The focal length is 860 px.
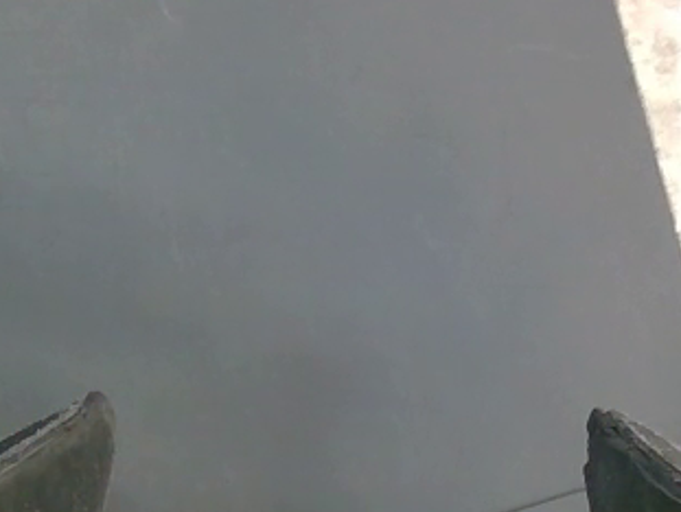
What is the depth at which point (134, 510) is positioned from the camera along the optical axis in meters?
0.205

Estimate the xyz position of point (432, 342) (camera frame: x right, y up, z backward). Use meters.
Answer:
(0.030, -0.028, -0.277)

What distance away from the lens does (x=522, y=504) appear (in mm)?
278

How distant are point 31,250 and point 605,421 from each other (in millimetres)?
142

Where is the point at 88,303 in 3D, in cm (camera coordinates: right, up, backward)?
(-6.2, -1.2, -21.5)

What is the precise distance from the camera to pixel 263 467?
0.749 ft

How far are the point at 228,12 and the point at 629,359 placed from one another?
0.201m

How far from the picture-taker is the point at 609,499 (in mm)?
131

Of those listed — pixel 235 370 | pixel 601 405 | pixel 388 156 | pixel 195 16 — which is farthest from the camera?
pixel 601 405

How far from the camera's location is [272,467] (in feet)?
0.753

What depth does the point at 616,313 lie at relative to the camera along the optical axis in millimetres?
339

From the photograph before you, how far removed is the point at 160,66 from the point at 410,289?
0.334ft

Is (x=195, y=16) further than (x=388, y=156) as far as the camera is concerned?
No

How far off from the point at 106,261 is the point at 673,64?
414 millimetres

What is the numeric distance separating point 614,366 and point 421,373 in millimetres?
100

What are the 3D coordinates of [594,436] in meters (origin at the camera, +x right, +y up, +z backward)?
(0.044, -0.031, -0.144)

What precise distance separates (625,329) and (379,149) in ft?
0.429

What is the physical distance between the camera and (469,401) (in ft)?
0.916

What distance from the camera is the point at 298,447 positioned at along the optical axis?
23.7 cm

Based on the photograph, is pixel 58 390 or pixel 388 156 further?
pixel 388 156

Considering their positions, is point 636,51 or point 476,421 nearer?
point 476,421

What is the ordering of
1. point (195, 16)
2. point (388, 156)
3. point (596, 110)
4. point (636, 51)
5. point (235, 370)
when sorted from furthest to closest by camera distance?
point (636, 51), point (596, 110), point (388, 156), point (195, 16), point (235, 370)

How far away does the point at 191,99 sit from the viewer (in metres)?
0.252
